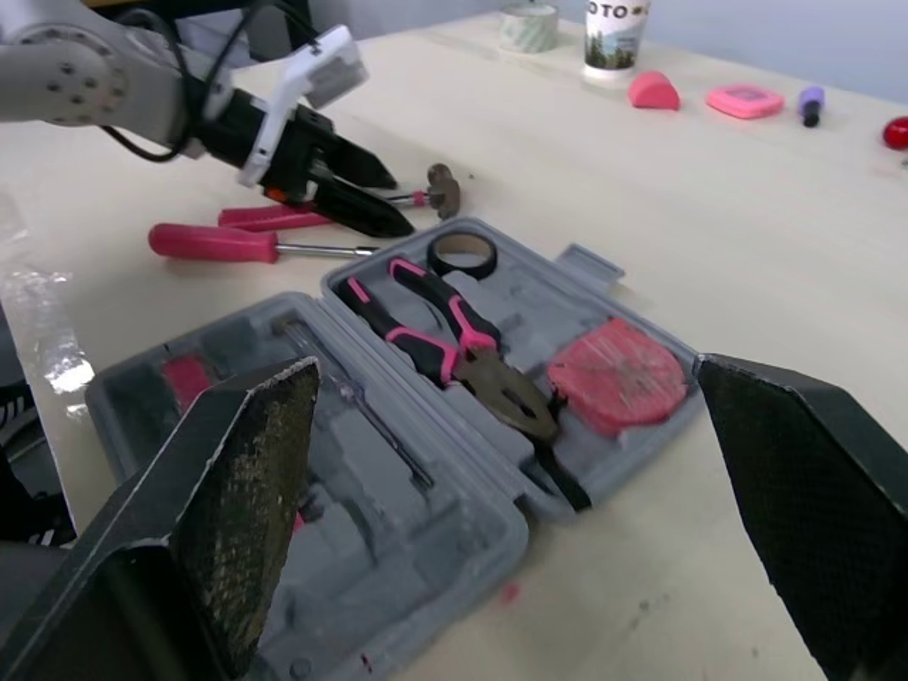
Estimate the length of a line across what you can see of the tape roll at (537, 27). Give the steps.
True size ~ 7.3 cm
Edges: (502, 26), (557, 29)
Size in pixels = sqrt((557 - 502)**2 + (29 - 26)**2) = 55 px
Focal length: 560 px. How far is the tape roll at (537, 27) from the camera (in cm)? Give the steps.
Depth = focal length * true size / size in pixels = 560 * 7.3 / 55 = 74.3 cm
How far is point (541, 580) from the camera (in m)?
0.212
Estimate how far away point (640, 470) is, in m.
0.247
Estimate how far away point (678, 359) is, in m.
0.273
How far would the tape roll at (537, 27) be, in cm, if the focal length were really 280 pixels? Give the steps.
Depth = focal length * true size / size in pixels = 280 * 7.3 / 55 = 37.2 cm
